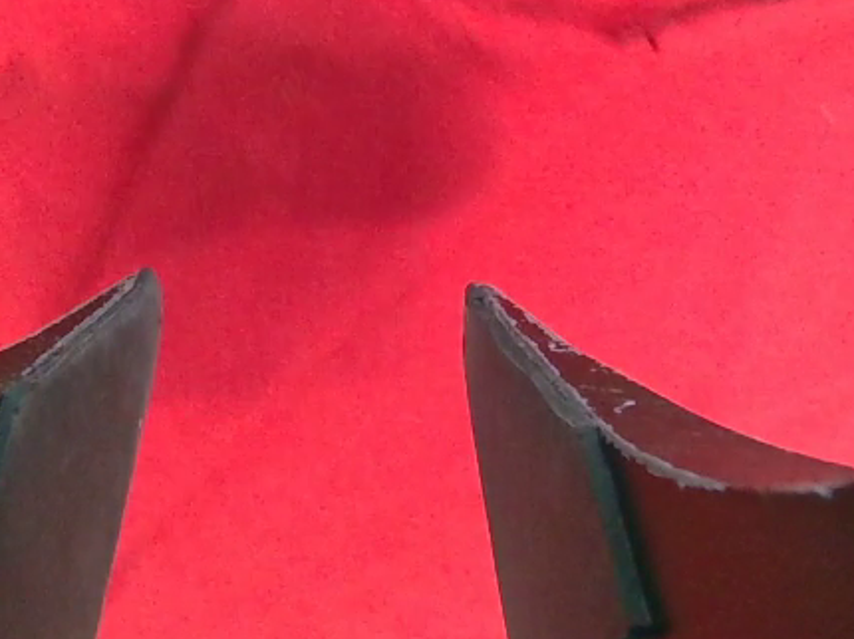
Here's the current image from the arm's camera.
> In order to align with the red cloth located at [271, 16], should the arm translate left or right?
left
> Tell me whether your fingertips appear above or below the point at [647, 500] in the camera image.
above
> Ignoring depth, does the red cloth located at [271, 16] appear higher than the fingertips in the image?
yes
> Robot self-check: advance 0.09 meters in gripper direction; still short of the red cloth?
no
